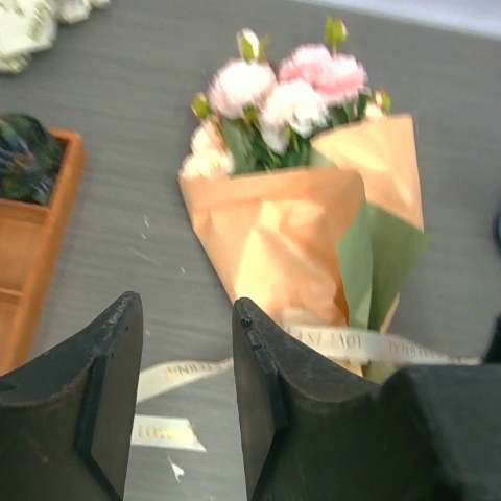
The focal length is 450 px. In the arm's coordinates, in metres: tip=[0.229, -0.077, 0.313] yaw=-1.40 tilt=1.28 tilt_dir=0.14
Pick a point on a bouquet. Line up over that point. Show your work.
Bouquet: at (301, 174)
Going straight down, the gripper lands at: (155, 396)
Error right in the image: about 0.120 m
Error up in the image: about 0.180 m
Image right, in the arm's axes = (cos(yaw), sin(yaw)) = (cos(-1.40), sin(-1.40)) = (0.170, -0.985)
Image up, in the arm's axes = (-sin(yaw), cos(yaw)) = (0.985, 0.170)
Move = error right * image right + error up * image up = 0.120 * (0.170, -0.985) + 0.180 * (0.985, 0.170) = (0.198, -0.088) m
New position = tip + move = (0.229, -0.077) + (0.198, -0.088) = (0.427, -0.165) m
Distance to move = sqrt(0.198^2 + (-0.088)^2) = 0.217 m
Lined up to begin with (within 0.02 m)? 0.217 >= 0.02, so no
